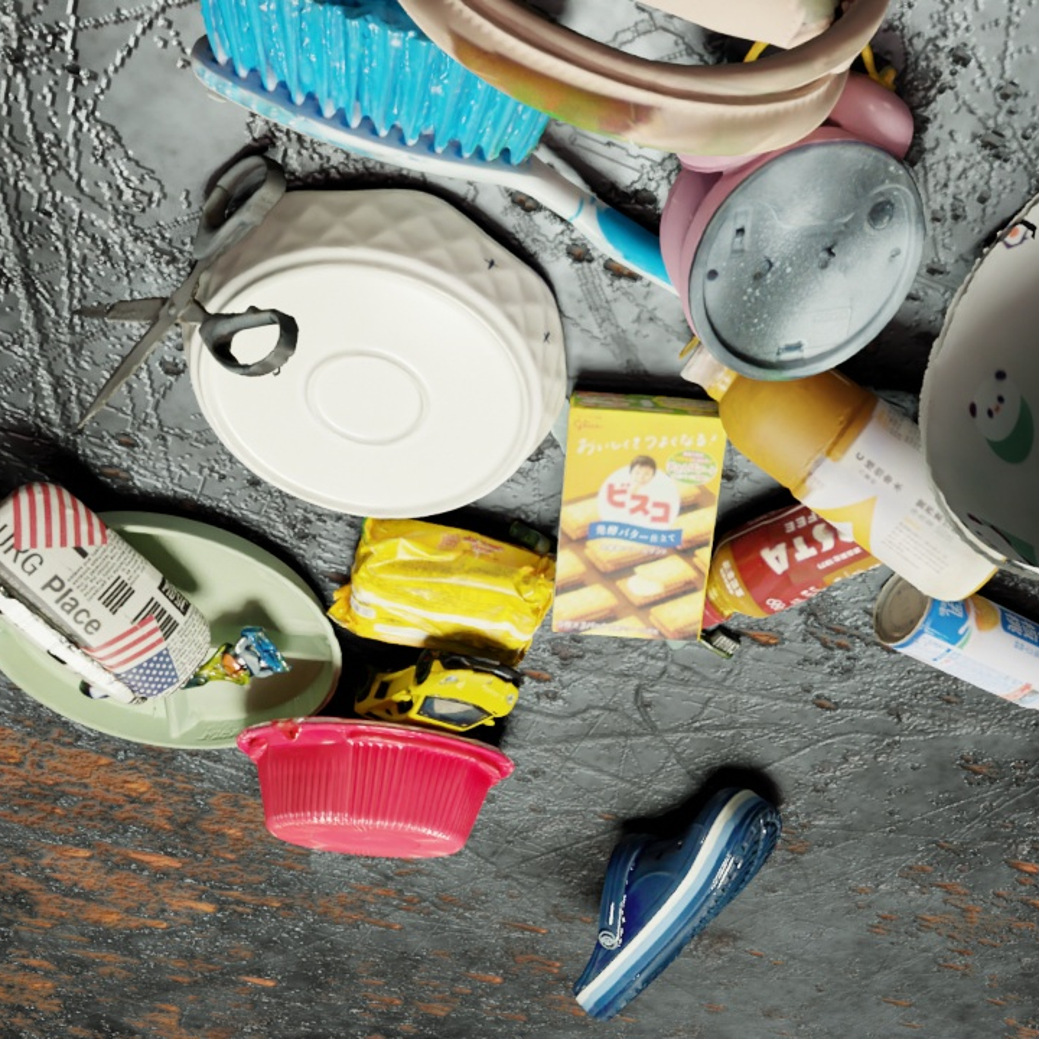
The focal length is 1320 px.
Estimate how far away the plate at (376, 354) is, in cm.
69.4
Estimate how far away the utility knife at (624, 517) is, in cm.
79.6
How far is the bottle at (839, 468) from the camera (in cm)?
68.8
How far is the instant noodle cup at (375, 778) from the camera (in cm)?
91.1
